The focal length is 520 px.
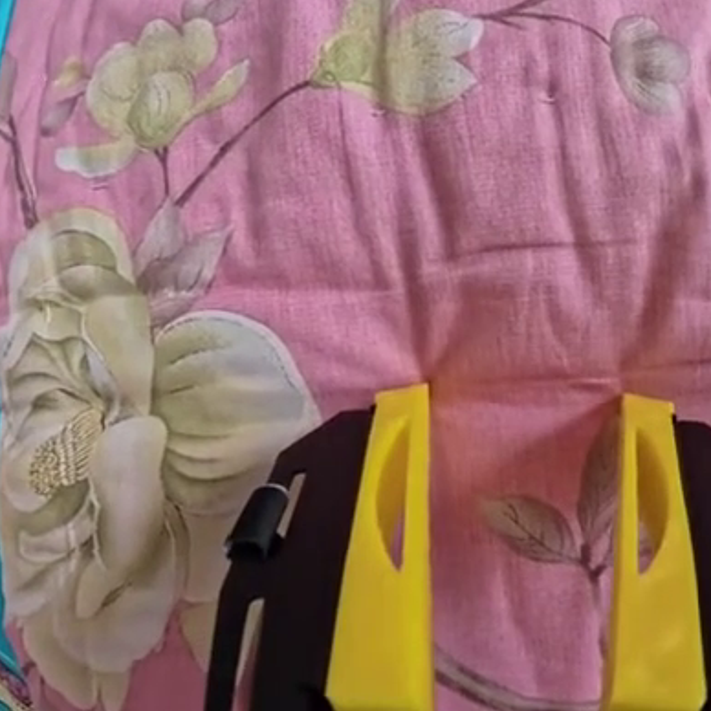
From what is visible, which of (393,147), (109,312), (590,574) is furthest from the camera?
(109,312)

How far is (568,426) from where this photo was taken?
0.138 metres

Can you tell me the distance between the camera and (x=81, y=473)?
0.176 metres

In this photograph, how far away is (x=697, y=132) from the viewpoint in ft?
0.411

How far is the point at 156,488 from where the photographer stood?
0.167 m

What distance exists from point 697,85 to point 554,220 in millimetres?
68

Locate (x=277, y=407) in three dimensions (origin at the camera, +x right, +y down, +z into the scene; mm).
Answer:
(-24, 15, 159)

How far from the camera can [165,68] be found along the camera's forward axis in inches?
6.61

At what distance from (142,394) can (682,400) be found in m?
0.172

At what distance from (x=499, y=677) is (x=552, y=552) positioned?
4.2 centimetres

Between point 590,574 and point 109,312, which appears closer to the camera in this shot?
point 590,574

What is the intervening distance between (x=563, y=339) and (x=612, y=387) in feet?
0.067

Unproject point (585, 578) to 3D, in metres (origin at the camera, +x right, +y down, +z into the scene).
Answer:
(0.063, 0.065, 0.129)

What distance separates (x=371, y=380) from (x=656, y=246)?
0.094m

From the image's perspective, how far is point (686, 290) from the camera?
12.8cm

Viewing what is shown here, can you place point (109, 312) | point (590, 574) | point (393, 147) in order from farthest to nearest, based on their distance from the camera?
point (109, 312)
point (393, 147)
point (590, 574)

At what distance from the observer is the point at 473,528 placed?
0.464 feet

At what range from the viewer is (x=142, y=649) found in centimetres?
16.1

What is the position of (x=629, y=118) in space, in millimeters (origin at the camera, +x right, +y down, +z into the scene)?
(77, -74, 131)

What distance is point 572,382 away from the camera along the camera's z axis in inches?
5.47

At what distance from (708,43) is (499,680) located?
0.708 ft

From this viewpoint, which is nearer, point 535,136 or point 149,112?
point 535,136

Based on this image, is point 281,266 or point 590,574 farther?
point 281,266
